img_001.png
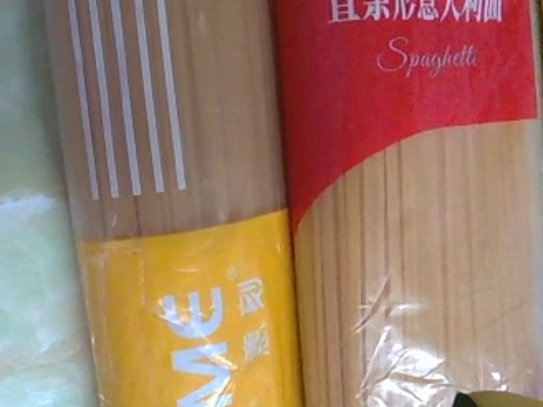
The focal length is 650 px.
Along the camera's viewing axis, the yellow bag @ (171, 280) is 16 cm out.
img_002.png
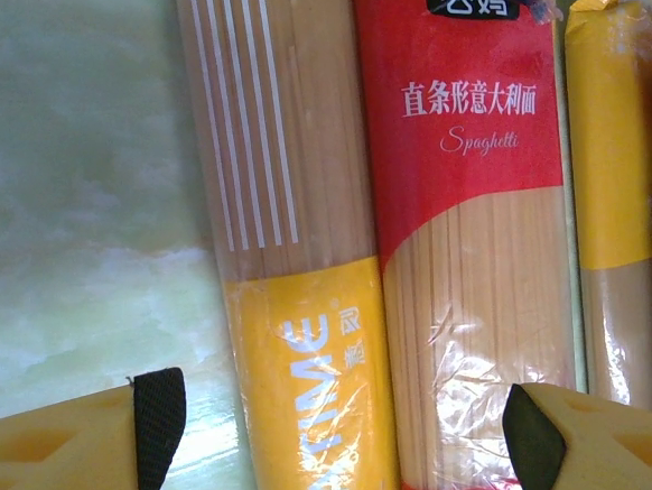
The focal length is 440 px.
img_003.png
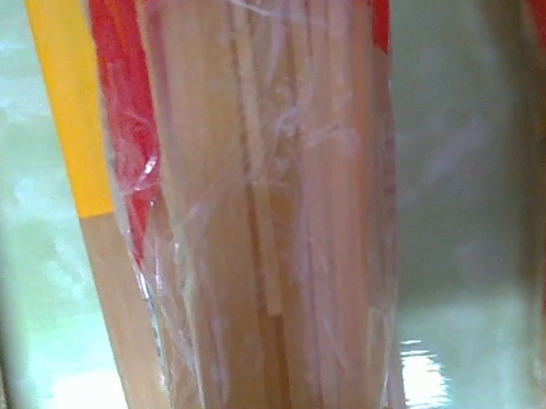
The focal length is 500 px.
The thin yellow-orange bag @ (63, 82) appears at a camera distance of 15 cm.
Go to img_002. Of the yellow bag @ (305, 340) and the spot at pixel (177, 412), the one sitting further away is the yellow bag @ (305, 340).
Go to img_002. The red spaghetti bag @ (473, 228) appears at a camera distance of 16 cm.
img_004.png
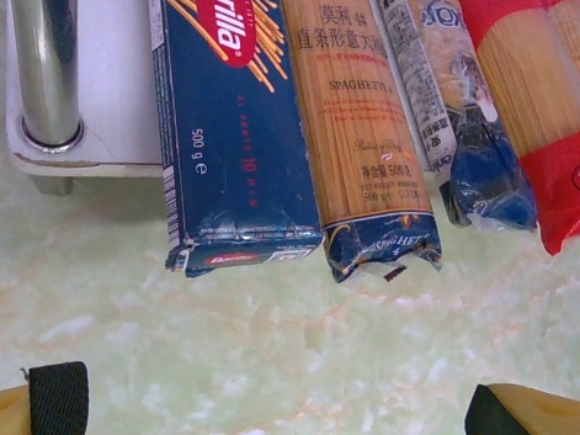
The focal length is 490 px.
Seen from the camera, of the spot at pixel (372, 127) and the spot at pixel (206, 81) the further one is the spot at pixel (372, 127).
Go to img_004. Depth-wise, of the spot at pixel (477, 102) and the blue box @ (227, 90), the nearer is the blue box @ (227, 90).
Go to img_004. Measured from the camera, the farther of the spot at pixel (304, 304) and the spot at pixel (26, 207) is the spot at pixel (304, 304).
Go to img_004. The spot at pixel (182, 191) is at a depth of 22 cm.
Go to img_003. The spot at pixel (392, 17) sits 14 cm from the camera.
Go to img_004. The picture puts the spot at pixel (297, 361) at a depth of 32 cm.
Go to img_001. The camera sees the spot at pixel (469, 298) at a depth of 20 cm.
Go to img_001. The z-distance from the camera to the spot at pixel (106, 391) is 17 cm.
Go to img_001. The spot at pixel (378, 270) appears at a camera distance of 18 cm.
